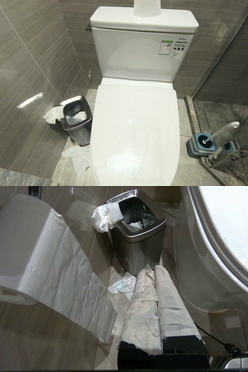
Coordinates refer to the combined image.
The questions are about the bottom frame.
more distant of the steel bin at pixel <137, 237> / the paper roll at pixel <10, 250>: the steel bin
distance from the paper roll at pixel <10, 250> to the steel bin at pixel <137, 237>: 43.9 centimeters
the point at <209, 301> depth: 63.2 centimeters
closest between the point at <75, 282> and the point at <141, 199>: the point at <75, 282>
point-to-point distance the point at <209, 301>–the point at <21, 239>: 64.8 centimeters
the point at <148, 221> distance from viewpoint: 67.1 centimeters
